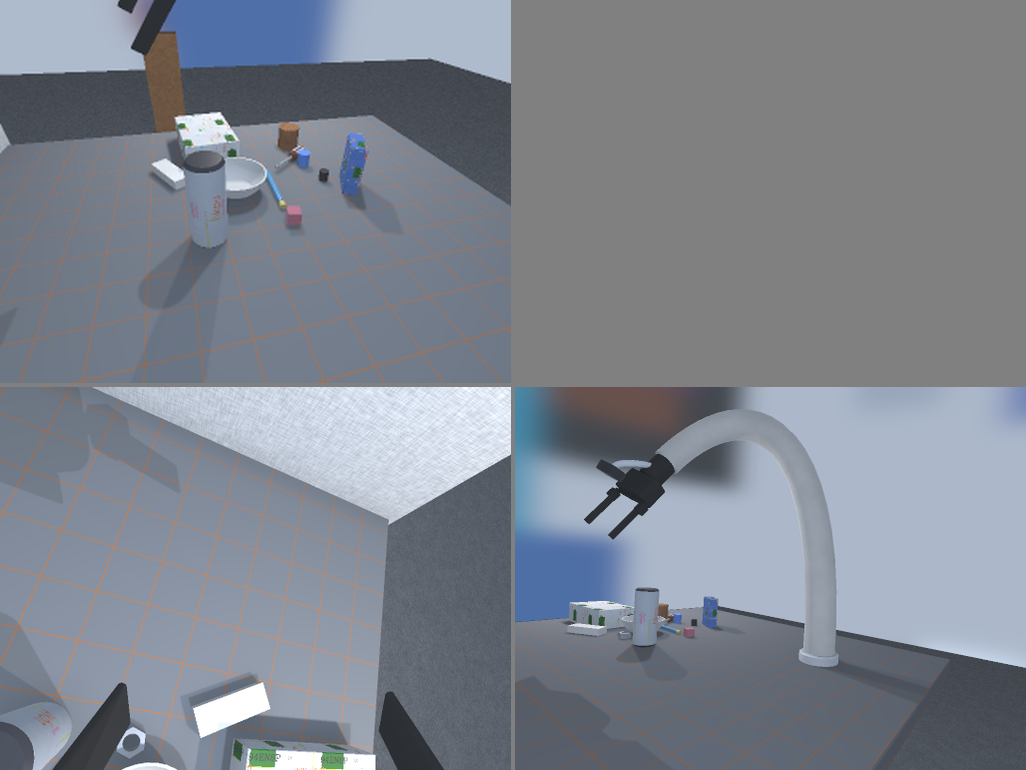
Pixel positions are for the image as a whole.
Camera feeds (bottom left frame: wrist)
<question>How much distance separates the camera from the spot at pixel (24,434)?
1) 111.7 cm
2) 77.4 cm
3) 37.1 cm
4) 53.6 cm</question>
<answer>3) 37.1 cm</answer>
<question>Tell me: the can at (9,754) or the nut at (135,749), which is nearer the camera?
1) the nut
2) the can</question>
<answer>2) the can</answer>
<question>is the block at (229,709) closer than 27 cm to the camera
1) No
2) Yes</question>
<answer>1) No</answer>
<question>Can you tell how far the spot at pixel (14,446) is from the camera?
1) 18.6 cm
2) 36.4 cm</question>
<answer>2) 36.4 cm</answer>
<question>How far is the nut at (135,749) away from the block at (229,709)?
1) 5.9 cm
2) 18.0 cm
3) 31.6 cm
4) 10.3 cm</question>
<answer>4) 10.3 cm</answer>
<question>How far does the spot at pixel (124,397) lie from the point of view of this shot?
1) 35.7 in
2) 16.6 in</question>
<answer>2) 16.6 in</answer>
